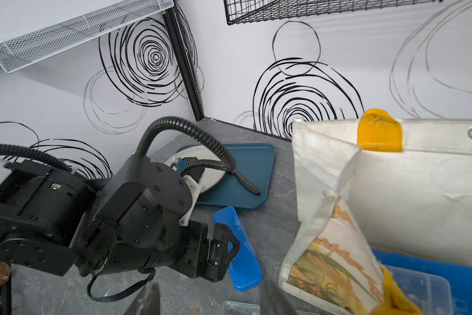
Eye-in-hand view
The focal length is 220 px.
How far forward must the end effector still travel before its fingertips come level with the blue case located at (x=245, y=270) in centimeters? Round it. 18 centimeters
How far forward must the end effector still travel before its fingertips come level with the canvas bag located at (x=436, y=199) in centimeters? Round it. 12 centimeters
State the lateral offset of the blue case located at (x=245, y=270) with respect to the gripper tips. Give it in centimeters. Round it. right: 6 centimeters
Do you need to move left to be aligned with the canvas bag located at (x=436, y=199)? Return a boolean. false
